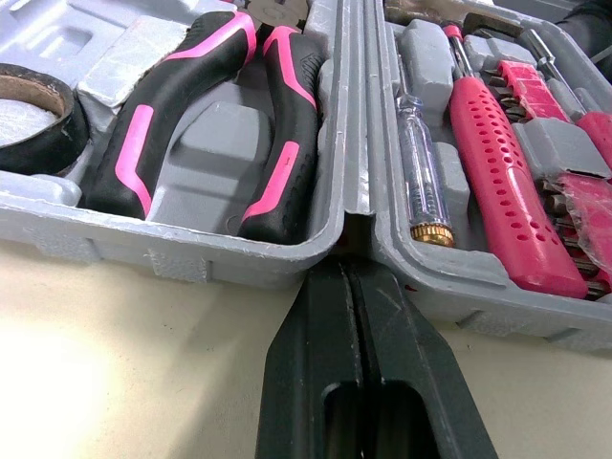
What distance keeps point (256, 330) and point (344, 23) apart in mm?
120

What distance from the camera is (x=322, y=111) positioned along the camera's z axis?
0.366 feet

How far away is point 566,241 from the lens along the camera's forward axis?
109 millimetres

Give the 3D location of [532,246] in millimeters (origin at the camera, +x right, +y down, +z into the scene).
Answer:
(58, 4, 95)

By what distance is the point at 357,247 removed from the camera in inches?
3.57

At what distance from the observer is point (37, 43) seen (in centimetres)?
12.1

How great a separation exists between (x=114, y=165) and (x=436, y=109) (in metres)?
0.118

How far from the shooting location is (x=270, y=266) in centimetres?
7.5

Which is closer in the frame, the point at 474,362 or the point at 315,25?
the point at 474,362

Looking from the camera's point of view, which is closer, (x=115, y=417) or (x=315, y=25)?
(x=115, y=417)

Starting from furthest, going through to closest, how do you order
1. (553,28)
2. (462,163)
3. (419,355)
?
(553,28)
(462,163)
(419,355)

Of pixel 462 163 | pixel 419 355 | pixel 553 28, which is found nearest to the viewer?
pixel 419 355

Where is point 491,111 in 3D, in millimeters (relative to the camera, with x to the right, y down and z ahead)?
(66, -42, 132)

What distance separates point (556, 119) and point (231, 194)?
125mm

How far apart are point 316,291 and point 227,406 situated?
34mm

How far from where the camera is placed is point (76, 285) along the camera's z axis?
0.092 m

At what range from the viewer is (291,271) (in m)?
0.077

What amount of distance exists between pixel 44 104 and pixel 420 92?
0.123m

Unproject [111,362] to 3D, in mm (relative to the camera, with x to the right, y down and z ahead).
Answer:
(-44, 30, 83)

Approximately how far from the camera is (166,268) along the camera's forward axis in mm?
83

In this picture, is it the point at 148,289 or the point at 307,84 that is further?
the point at 307,84

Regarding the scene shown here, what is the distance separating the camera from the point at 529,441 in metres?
0.092

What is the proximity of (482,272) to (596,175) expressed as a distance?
77mm
